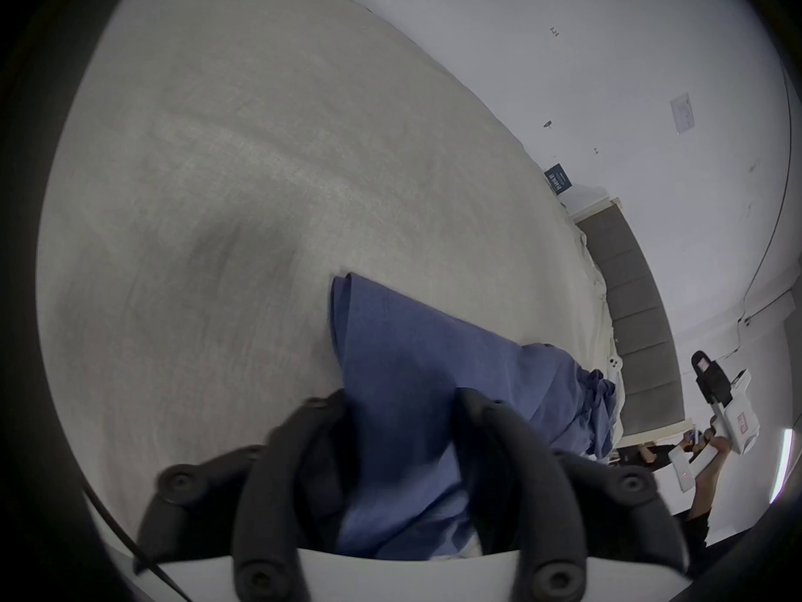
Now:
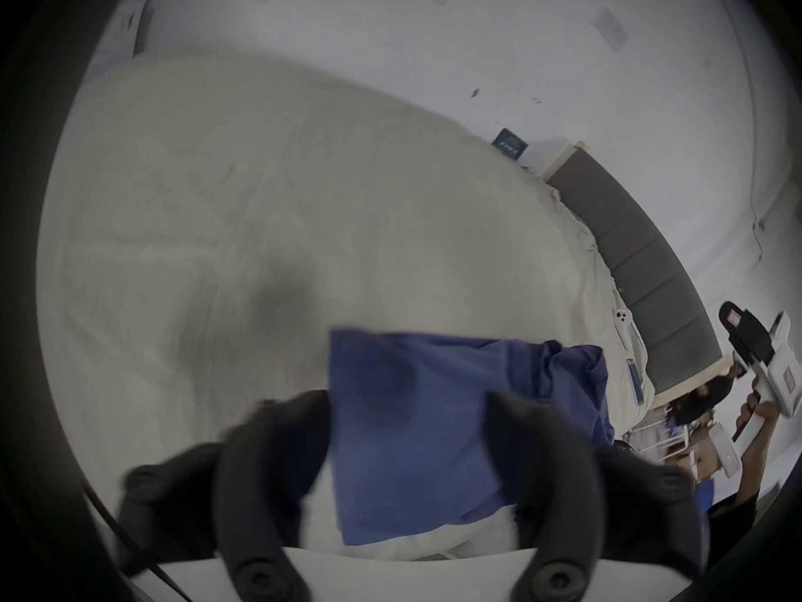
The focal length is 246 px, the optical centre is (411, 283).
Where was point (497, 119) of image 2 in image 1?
[555, 153]
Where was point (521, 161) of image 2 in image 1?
[561, 198]
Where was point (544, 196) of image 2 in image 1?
[577, 237]
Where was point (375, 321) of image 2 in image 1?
[519, 328]
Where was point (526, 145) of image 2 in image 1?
[570, 185]
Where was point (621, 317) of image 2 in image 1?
[613, 363]
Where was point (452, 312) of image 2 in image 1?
[546, 331]
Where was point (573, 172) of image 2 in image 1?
[602, 225]
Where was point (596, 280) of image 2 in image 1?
[601, 326]
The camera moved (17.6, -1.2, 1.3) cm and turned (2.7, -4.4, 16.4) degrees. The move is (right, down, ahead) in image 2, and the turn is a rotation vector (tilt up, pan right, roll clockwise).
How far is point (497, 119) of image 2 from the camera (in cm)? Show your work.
Match in image 1: (555, 153)
Lens distortion: too large to triangulate
Depth: about 94.2 cm
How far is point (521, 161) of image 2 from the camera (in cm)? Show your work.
Match in image 1: (561, 198)
Lens distortion: too large to triangulate
Depth: about 113.2 cm
